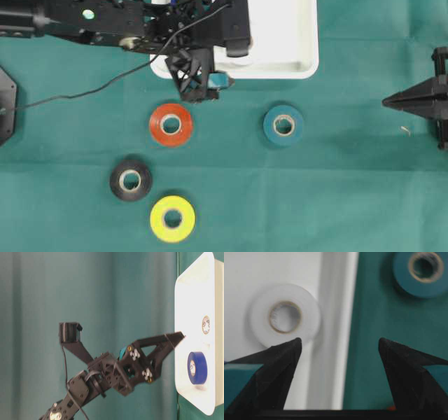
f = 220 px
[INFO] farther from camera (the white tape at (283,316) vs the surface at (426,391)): The white tape at (283,316)
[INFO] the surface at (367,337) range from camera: 27 cm
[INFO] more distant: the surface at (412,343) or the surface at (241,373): The surface at (412,343)
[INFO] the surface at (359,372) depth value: 26 cm
